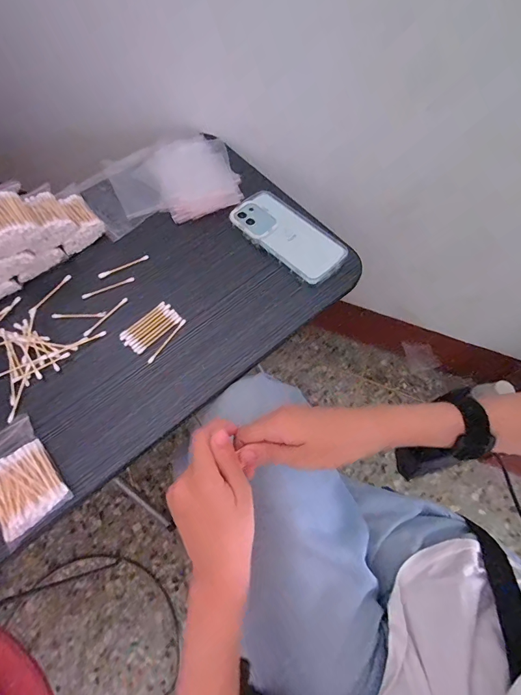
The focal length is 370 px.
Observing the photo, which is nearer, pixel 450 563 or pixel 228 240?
pixel 450 563

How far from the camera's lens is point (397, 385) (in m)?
0.94

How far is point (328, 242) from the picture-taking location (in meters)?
0.50

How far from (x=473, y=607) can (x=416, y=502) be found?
0.13 meters

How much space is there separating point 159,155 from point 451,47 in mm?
398

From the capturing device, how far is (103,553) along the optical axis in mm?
798

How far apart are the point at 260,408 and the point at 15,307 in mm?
339

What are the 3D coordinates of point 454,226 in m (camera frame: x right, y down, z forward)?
(0.289, -0.180, 0.552)

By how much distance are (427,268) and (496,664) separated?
1.800 feet

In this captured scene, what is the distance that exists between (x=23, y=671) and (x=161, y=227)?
53.0 centimetres

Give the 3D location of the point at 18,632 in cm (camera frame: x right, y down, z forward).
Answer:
(-46.7, 55.0, 72.3)

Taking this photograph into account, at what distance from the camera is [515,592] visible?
37.8 centimetres

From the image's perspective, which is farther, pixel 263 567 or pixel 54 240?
pixel 54 240

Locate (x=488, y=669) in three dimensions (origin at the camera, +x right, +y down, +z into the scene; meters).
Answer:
(0.194, 0.273, 0.320)

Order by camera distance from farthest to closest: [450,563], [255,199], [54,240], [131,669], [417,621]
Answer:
[131,669]
[255,199]
[54,240]
[450,563]
[417,621]

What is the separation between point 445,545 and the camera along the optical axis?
418mm

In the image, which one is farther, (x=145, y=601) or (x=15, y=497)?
(x=145, y=601)

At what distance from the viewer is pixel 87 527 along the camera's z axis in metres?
0.82

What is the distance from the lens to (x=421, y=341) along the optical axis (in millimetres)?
895

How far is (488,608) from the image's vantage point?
35.9 centimetres

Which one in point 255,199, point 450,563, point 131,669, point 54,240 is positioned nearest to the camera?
point 450,563

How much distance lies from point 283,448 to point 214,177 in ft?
1.37

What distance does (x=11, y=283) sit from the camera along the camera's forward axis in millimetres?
482
